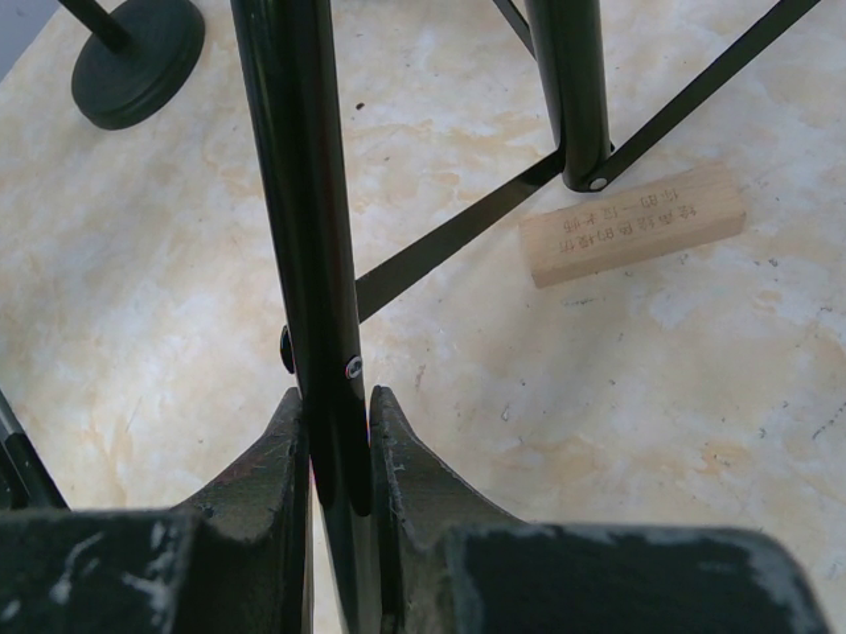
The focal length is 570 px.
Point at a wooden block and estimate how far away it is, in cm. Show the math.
Location: (680, 211)
Edge pixels: (623, 192), (643, 259)
Apparent size = √((643 − 623)² + (259 − 192)²) = 70 px
True size ≈ 2.6 cm
Distance = focal length × true size / apparent size = 570 × 2.6 / 70 = 21.2 cm
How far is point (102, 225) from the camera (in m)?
0.364
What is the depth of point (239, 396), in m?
0.276
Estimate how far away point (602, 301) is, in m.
0.219
